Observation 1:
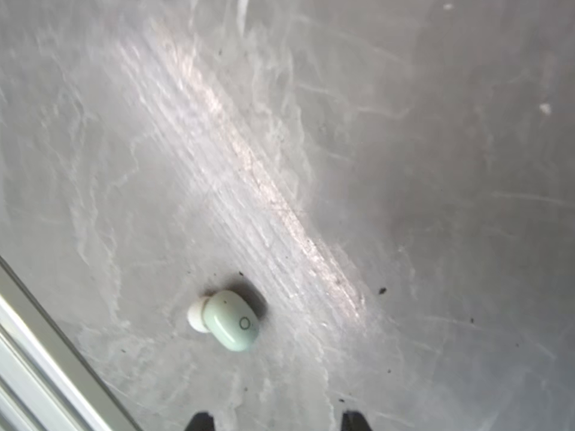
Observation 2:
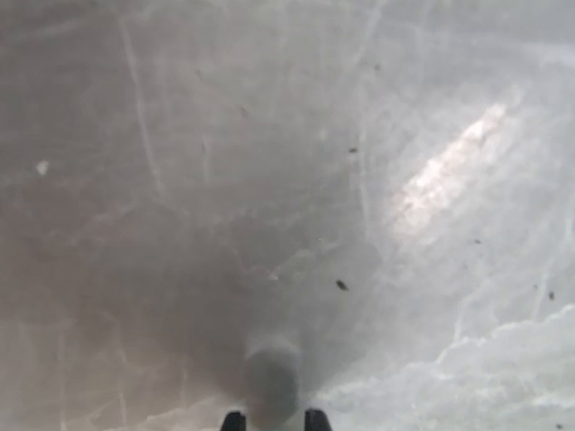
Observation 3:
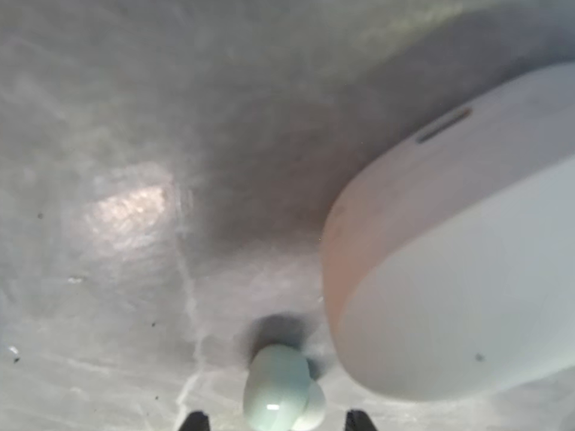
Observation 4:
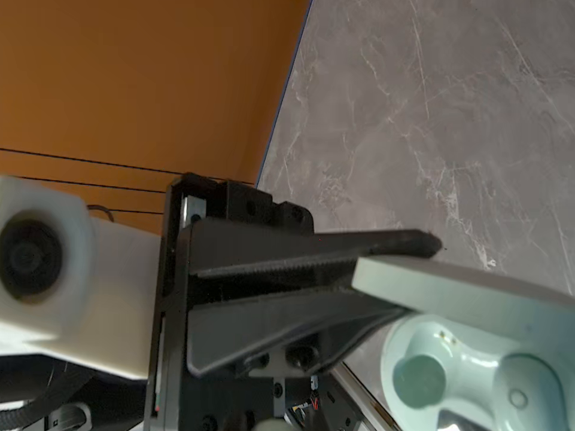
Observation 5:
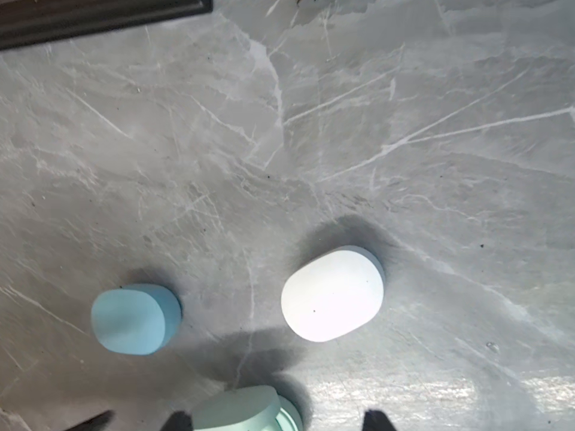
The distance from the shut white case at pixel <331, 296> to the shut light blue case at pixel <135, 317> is 13 centimeters.
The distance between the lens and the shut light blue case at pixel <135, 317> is 26 centimeters.
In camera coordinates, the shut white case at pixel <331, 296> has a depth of 22 centimeters.
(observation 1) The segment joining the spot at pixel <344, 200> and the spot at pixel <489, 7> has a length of 6 centimeters.
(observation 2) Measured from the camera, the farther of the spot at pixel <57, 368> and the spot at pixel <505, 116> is the spot at pixel <57, 368>.
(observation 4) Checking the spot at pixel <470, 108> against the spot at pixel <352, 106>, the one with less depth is the spot at pixel <470, 108>.
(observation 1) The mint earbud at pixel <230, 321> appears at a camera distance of 14 centimeters.
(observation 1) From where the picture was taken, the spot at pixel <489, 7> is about 10 centimeters away.
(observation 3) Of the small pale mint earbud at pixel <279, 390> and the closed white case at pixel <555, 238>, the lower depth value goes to the closed white case.
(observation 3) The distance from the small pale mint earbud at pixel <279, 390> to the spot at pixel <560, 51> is 8 centimeters.
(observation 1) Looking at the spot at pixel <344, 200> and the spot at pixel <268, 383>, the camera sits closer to the spot at pixel <344, 200>.
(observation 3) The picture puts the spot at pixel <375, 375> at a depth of 6 centimeters.
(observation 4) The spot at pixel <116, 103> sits 58 centimeters from the camera.
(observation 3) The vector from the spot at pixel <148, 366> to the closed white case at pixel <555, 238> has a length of 9 centimeters.
